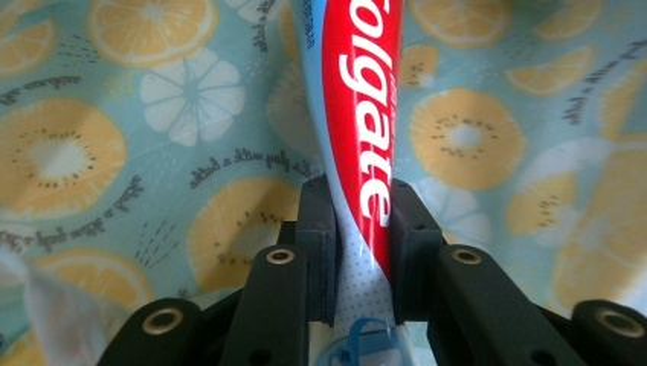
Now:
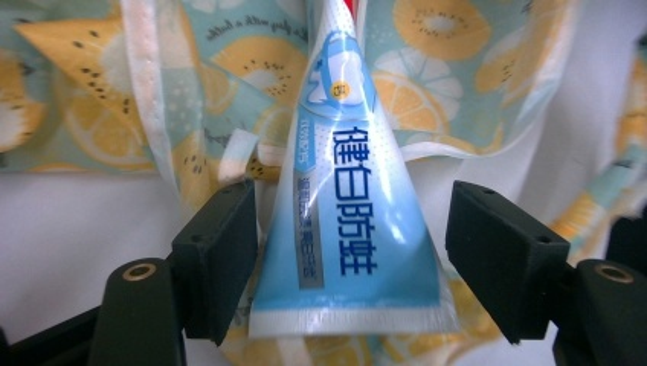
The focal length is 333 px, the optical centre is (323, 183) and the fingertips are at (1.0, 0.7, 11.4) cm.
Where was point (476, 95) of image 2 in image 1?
[509, 238]
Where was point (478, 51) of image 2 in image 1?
[510, 172]
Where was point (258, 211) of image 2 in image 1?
out of view
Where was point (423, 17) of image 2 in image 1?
[445, 129]
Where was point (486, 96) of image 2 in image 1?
[520, 242]
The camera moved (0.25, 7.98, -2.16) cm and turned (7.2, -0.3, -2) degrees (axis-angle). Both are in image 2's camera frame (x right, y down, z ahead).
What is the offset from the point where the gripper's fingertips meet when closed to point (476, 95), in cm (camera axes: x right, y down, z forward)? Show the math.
Same point in image 1: (509, 238)
Lens distortion: small
Corrected for the turn = (509, 238) rotated by (-7.2, 0.3, 2) degrees = (514, 289)
Shift in y = 289 - 95 = 194 px
Pixels from centre = 289 - 183 = 106 px
Depth = (focal length * move down - pixels from centre * move ahead) / shift = (333 * 7.98 - 106 * (-2.16)) / 194 = (2657.34 - (-228.96)) / 194 = 2886.3 / 194 = 14.9 cm
Right of the camera = (x - centre x) * depth / focal length = (476 - 323) * 14.9 / 333 = 6.8 cm
Down from the camera = (y - centre y) * depth / focal length = (95 - 183) * 14.9 / 333 = -3.9 cm
From the fingertips = (right, down, depth) - fingertips = (6.8, -3.9, 14.9) - (1.0, 0.7, 11.4) = (5.8, -4.6, 3.5) cm
Would closing now pinch that exact spot? no
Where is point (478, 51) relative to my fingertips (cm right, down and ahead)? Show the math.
Same point in image 1: (510, 172)
Lens distortion: small
Corrected for the turn = (510, 172) rotated by (-7.2, 0.3, 2) degrees = (513, 221)
Shift in y = 221 - 51 = 170 px
Pixels from centre = 221 - 183 = 38 px
Depth = (focal length * move down - pixels from centre * move ahead) / shift = (333 * 7.98 - 38 * (-2.16)) / 170 = (2657.34 - (-82.08)) / 170 = 2739.42 / 170 = 16.1 cm
Right of the camera ≈ 7.6 cm
Down from the camera ≈ -6.5 cm
From the fingertips = (right, down, depth) - fingertips = (7.6, -6.5, 16.1) - (1.0, 0.7, 11.4) = (6.6, -7.2, 4.7) cm
Would closing now pinch that exact spot? no
